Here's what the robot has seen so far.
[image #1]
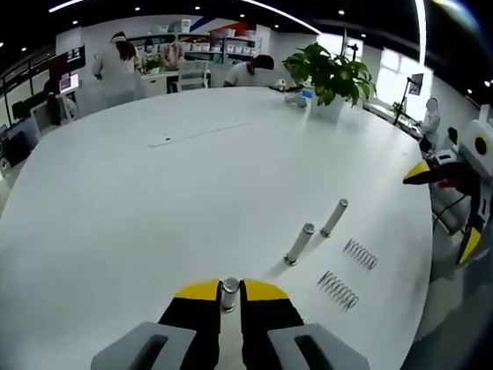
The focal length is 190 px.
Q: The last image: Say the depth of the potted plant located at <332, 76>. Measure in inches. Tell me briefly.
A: The potted plant located at <332, 76> sits about 22.7 inches away.
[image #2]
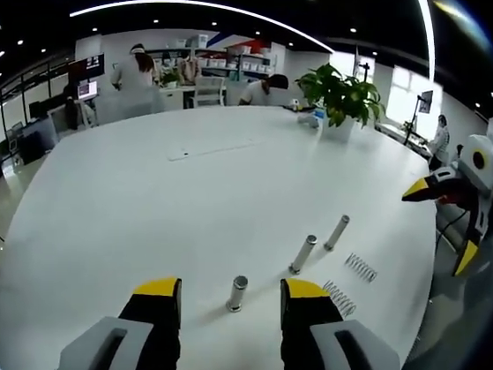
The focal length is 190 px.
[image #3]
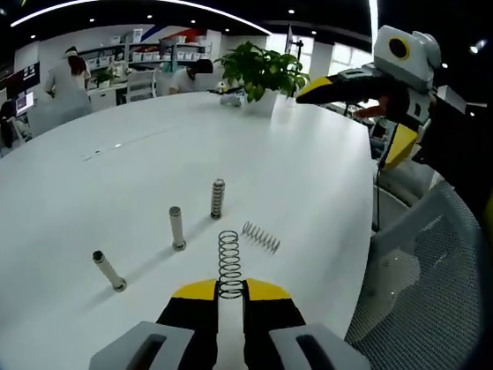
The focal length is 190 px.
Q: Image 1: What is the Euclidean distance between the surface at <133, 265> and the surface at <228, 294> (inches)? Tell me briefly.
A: ~4.8 inches
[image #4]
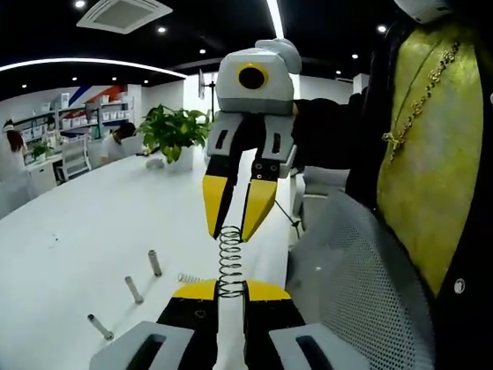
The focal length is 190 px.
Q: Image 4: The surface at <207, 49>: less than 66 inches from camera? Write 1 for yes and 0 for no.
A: 0
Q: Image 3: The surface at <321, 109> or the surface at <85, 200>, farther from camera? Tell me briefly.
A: The surface at <321, 109> is further away.
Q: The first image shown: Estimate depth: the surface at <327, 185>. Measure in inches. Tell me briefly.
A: Roughly 12.7 inches from the viewpoint.
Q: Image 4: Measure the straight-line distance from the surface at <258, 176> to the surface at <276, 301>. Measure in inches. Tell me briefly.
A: My estimate is 3.7 inches.
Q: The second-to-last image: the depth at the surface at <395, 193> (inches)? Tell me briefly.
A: Estimated at 39.0 inches.
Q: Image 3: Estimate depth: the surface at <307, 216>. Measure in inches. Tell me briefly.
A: It's about 11.3 inches away.
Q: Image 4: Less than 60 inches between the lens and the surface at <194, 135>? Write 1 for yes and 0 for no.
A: 1
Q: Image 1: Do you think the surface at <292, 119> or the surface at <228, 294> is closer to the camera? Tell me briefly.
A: Closer: the surface at <228, 294>
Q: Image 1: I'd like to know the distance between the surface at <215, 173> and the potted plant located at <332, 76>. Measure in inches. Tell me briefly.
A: The distance is about 24.3 inches.
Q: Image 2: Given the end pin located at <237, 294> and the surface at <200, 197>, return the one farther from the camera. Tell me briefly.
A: The surface at <200, 197> is the more distant one.
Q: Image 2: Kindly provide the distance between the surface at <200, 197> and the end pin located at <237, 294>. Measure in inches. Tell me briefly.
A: They're about 7.9 inches apart.
